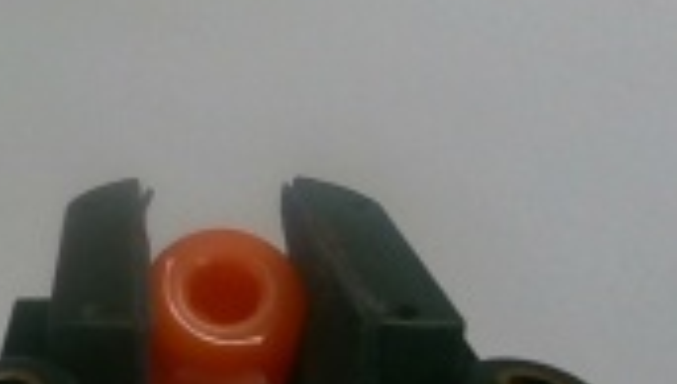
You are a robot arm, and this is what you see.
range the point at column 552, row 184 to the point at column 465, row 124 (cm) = 2.7
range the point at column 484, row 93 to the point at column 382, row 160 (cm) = 4.1
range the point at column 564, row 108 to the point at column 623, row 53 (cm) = 3.3
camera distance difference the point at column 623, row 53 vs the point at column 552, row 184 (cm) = 4.1
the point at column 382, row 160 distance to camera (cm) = 22.2
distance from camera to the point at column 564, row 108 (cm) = 24.4
